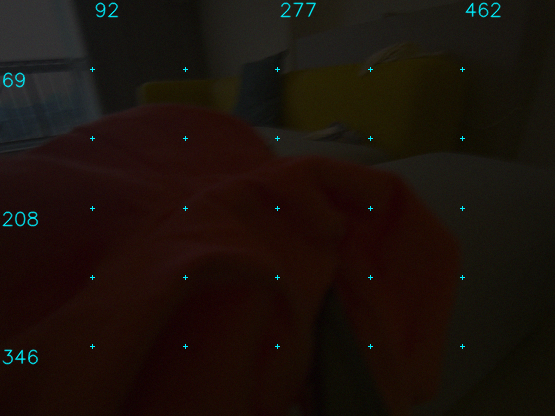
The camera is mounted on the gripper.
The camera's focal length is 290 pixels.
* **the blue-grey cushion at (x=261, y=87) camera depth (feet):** 5.6
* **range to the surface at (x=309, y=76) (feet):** 4.9
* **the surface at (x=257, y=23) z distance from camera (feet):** 7.7
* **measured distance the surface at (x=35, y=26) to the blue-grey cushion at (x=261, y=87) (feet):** 8.7
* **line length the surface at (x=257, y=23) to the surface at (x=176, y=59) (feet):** 4.5
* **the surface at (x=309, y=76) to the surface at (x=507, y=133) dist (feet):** 3.1
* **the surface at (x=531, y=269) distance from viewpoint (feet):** 1.3
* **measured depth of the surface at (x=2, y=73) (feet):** 8.9
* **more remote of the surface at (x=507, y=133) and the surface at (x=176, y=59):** surface at (x=176, y=59)
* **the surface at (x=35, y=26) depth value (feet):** 9.0
